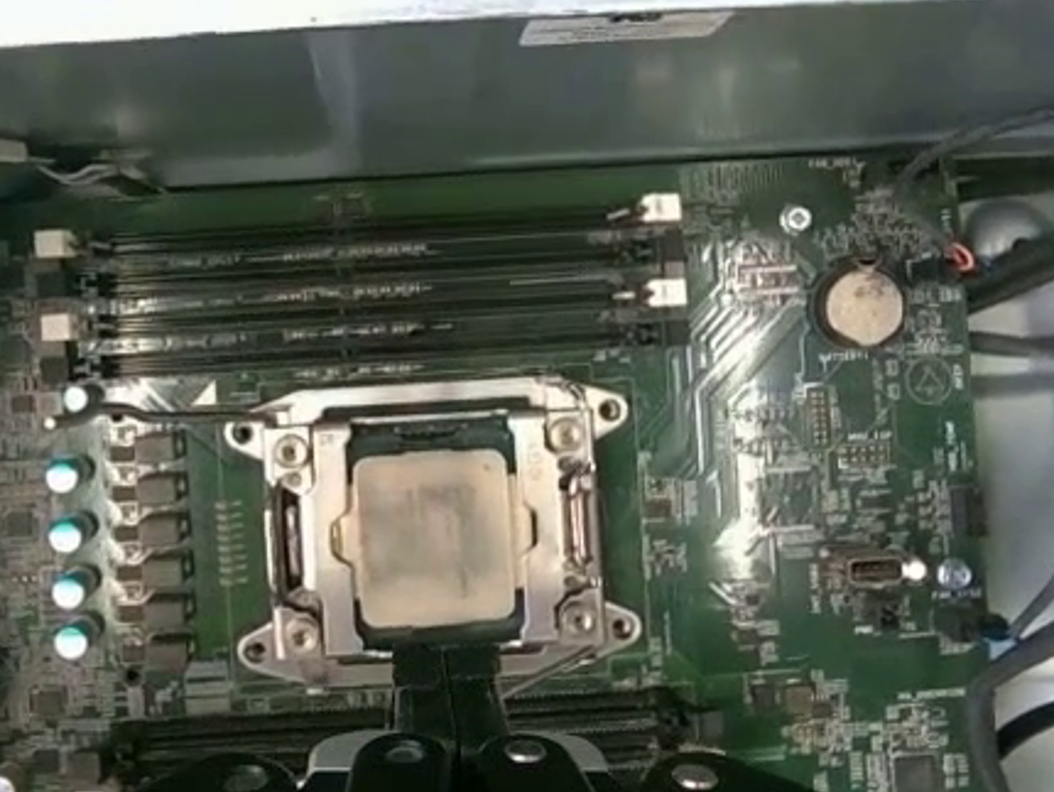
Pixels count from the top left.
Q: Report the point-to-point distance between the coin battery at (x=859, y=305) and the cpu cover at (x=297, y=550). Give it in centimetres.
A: Roughly 15.4 cm in a straight line.
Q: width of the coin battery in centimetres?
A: Around 2.3 cm, I'd say.
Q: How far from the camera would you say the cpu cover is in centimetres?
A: Somewhere near 24.3 cm.
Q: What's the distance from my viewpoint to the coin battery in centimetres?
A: Depth: 24.5 cm.
